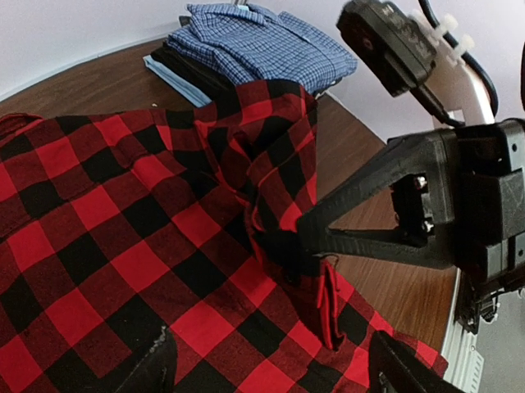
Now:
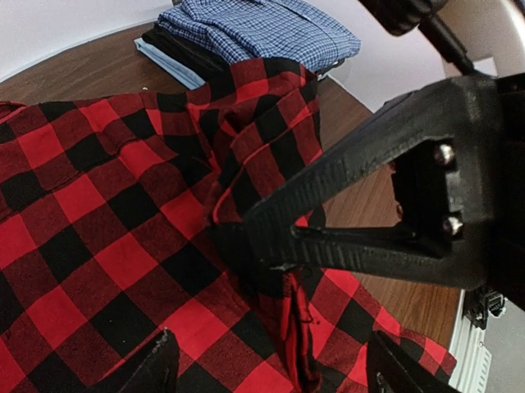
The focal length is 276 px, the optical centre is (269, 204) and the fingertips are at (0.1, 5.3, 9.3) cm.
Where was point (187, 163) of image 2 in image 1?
[195, 177]
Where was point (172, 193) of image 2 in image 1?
[182, 205]
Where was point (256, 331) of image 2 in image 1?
[259, 331]
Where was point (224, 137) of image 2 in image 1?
[232, 153]
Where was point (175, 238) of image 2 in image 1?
[185, 246]
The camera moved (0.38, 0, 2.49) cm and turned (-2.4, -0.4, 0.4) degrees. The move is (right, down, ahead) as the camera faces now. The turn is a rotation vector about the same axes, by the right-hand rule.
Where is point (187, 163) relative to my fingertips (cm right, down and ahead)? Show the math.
In image 1: (195, 177)
Lens distortion: small
Corrected for the turn = (195, 177) rotated by (2.4, 0.4, -0.4) degrees = (196, 166)
Parallax in x = 196 - 187 = 9 px, too small to triangulate
Depth by eye: about 26.5 cm
Right of the camera: about -8.2 cm
Down from the camera: about -4.1 cm
From the fingertips = (right, down, depth) - fingertips = (-8.2, -4.1, 26.5) - (0.1, 5.3, 9.3) = (-8.3, -9.4, 17.2) cm
If I closed now, would that point be between the fingertips? no
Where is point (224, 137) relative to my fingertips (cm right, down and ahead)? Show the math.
In image 1: (232, 153)
Lens distortion: small
Corrected for the turn = (232, 153) rotated by (2.4, 0.4, -0.4) degrees = (233, 141)
Parallax in x = 233 - 224 = 9 px, too small to triangulate
Depth by eye: about 24.3 cm
Right of the camera: about -4.1 cm
Down from the camera: about -6.1 cm
From the fingertips = (right, down, depth) - fingertips = (-4.1, -6.1, 24.3) - (0.1, 5.3, 9.3) = (-4.2, -11.4, 15.0) cm
If I closed now, would that point be between the fingertips? no
